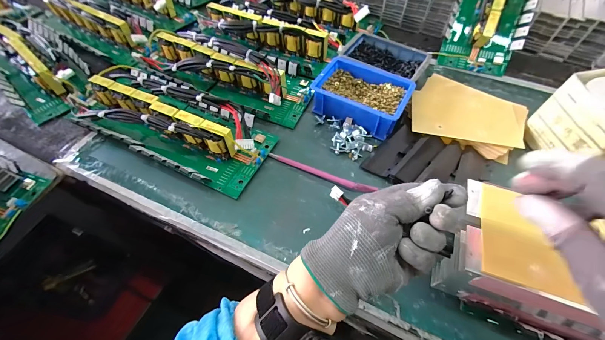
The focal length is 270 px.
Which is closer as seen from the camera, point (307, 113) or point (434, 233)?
point (434, 233)

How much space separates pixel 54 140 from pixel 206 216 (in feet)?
1.047

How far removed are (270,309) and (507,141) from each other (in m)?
0.414

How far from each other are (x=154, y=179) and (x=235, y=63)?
23.6 cm

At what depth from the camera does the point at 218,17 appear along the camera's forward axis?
22.67 inches

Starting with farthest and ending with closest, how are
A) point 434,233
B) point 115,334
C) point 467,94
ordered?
point 115,334 → point 467,94 → point 434,233

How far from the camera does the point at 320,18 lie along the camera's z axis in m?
0.620

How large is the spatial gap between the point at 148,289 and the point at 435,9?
101.5 cm

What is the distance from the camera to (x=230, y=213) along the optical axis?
36.3 centimetres

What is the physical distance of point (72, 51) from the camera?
558 millimetres

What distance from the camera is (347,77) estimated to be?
0.471m

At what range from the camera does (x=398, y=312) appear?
29.6 cm

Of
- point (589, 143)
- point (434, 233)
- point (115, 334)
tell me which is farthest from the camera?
point (115, 334)

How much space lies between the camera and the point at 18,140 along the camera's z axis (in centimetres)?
47.2

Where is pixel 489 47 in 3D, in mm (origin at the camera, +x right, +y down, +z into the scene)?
(367, -241, 526)

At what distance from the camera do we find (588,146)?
0.340 m

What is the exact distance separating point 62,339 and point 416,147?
3.142 feet

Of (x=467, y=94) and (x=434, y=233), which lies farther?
(x=467, y=94)

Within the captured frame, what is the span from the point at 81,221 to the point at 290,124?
0.427 m

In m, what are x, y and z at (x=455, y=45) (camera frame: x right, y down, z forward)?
(0.303, -0.246, 0.529)

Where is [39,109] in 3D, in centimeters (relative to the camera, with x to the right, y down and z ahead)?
(-48.1, -11.0, 48.8)

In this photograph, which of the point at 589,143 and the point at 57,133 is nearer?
the point at 589,143

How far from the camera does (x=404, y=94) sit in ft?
1.372
